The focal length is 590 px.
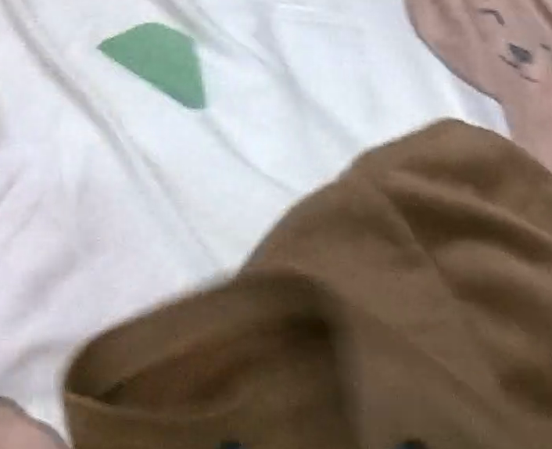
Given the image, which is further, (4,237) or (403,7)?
(403,7)

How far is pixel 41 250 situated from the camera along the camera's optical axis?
0.666 feet

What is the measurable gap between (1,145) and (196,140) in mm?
79

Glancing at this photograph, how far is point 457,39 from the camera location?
0.303m

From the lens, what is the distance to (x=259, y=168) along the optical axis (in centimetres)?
24.0

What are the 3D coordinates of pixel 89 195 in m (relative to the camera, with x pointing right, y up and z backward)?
(-0.071, 0.012, -0.216)

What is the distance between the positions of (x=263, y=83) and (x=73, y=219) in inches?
4.06

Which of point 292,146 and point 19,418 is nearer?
point 19,418

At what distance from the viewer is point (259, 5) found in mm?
278

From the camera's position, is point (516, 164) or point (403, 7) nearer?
point (516, 164)

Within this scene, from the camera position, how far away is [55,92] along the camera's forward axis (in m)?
0.228

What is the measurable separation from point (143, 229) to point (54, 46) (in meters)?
0.095

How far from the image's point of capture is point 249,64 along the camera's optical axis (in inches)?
10.22

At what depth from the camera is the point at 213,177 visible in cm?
23.3

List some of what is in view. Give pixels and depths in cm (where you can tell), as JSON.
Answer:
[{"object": "brown garment", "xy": [484, 315]}, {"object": "white bedsheet", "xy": [15, 120], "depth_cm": 21.9}]

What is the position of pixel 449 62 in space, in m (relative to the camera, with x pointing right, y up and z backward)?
(0.089, 0.088, -0.294)

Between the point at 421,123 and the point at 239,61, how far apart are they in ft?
0.292

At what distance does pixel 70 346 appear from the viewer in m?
0.192
